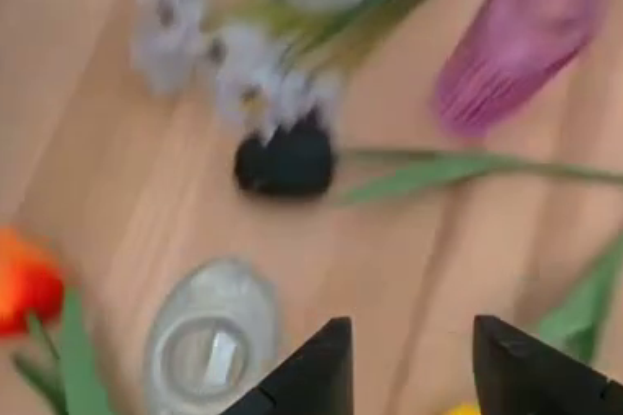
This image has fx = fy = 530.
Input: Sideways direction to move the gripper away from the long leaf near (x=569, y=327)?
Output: left
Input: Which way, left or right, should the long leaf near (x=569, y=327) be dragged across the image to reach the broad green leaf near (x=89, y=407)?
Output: left
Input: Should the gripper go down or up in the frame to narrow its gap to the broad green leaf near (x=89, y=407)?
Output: down
